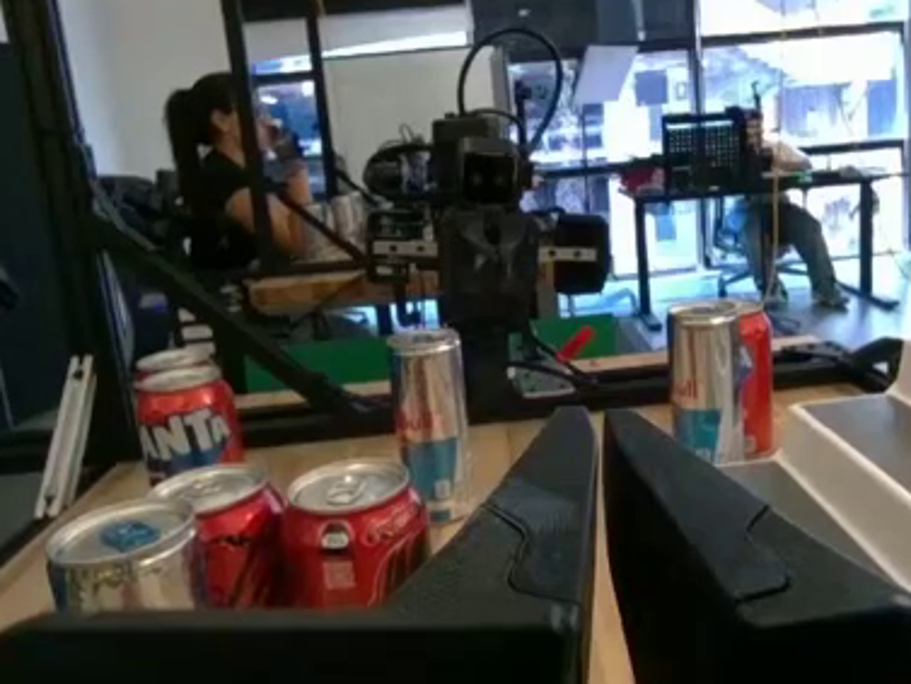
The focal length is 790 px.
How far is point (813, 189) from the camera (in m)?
4.17
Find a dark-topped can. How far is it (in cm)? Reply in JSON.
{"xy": [124, 561], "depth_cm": 27.8}
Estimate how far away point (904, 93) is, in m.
4.27
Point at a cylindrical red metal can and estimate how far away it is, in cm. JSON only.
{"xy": [356, 516], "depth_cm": 32.8}
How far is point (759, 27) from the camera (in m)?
4.20
